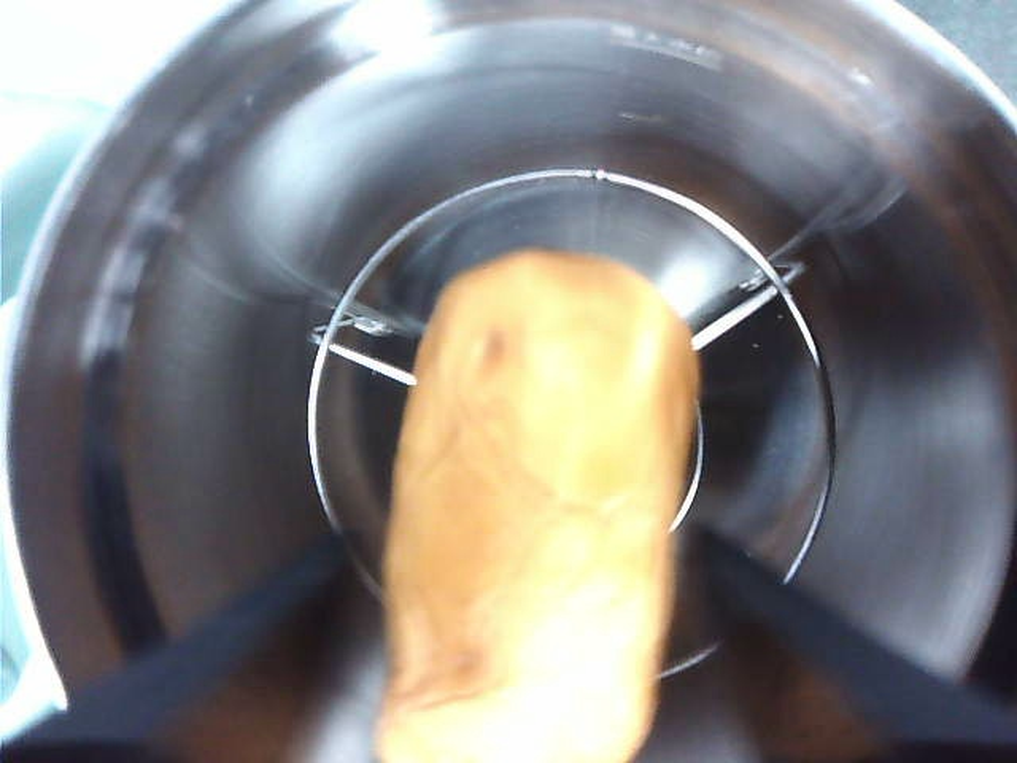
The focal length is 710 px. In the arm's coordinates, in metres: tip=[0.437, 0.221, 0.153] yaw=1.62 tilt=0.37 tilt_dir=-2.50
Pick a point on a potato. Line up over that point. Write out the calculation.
Potato: at (537, 526)
Spot straight below the gripper: (527, 551)
Gap right in the image ~ 0.007 m
Gap up in the image ~ 0.011 m
Image right, in the arm's axes = (cos(yaw), sin(yaw)) = (cos(1.62), sin(1.62)) = (-0.049, 0.999)
Image up, in the arm's axes = (-sin(yaw), cos(yaw)) = (-0.999, -0.049)
Move = gap right * image right + gap up * image up = 0.007 * (-0.049, 0.999) + 0.011 * (-0.999, -0.049) = (-0.011, 0.006) m
Target = tip + move = (0.437, 0.221) + (-0.011, 0.006) = (0.426, 0.227) m
Distance to move = sqrt((-0.011)**2 + 0.006**2) = 0.013 m
Lined up to begin with (within 0.02 m)? 0.013 < 0.02, so yes
